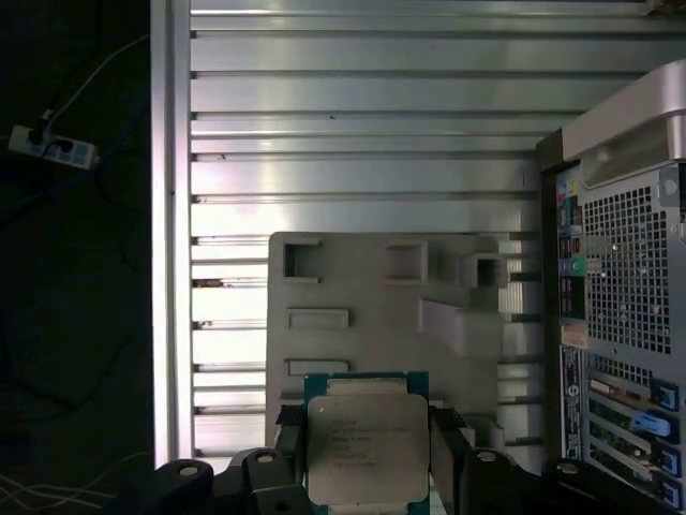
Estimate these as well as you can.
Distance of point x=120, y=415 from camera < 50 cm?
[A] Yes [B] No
B
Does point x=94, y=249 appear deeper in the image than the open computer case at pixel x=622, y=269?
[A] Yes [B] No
A
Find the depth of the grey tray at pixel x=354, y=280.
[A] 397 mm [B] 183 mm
A
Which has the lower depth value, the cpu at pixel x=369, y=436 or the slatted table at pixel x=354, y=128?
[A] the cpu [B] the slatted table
A
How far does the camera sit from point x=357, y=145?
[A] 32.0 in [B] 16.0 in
B
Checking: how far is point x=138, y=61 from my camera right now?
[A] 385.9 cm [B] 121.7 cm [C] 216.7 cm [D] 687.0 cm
B
